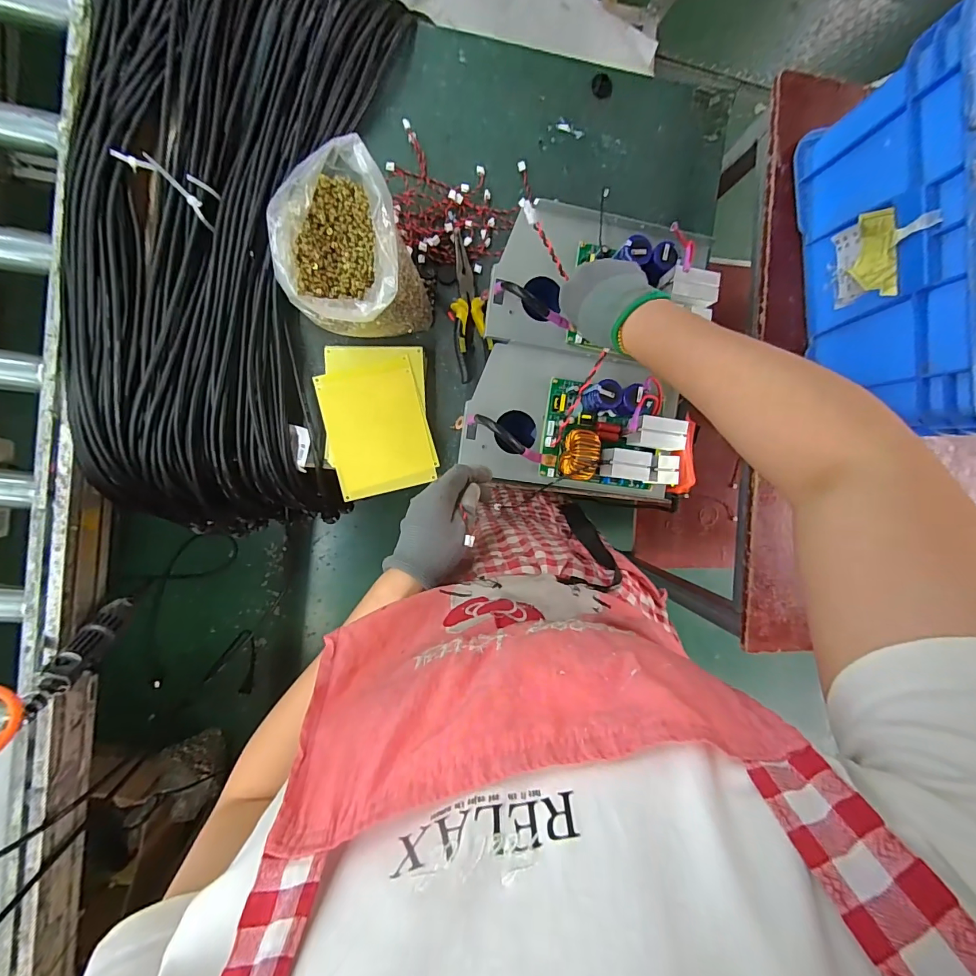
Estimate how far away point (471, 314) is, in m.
0.592
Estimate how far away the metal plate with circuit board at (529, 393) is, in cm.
52.6
